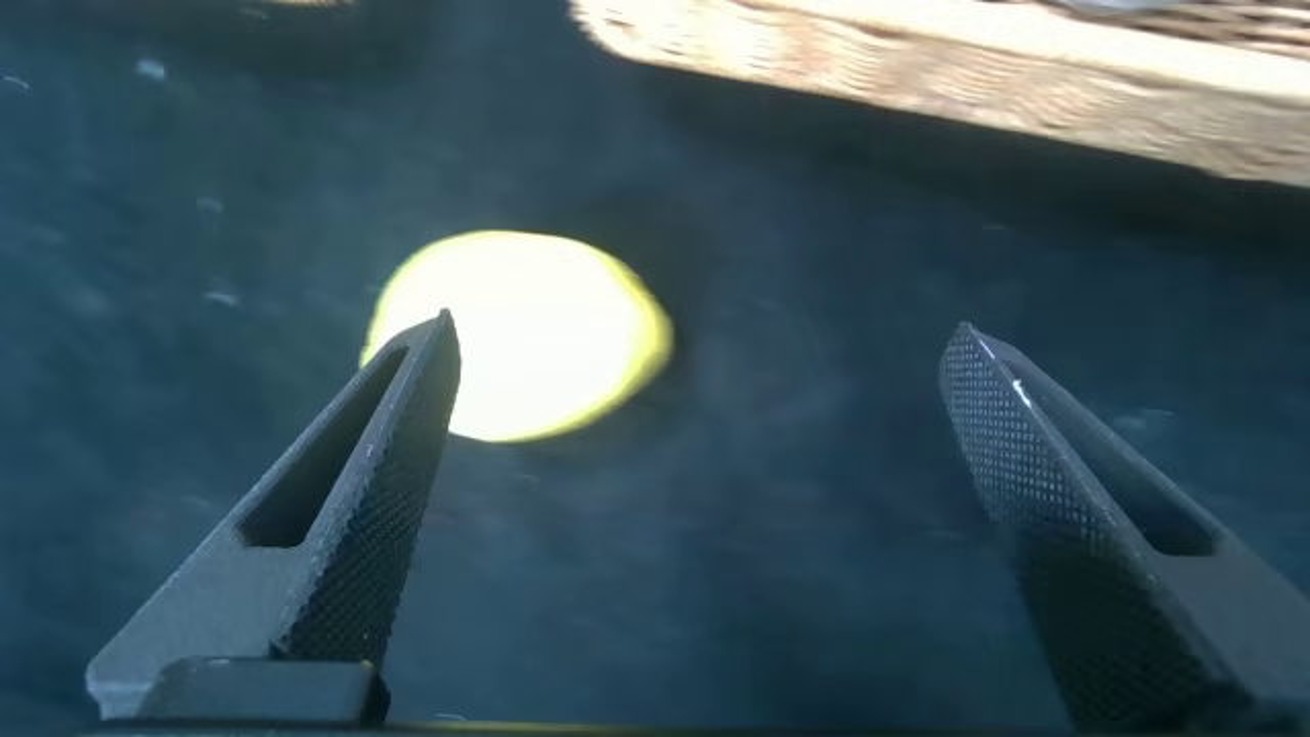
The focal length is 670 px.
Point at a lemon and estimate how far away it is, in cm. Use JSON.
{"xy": [522, 334], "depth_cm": 19.0}
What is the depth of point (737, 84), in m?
0.223
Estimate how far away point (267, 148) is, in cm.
25.3
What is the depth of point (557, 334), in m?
0.190
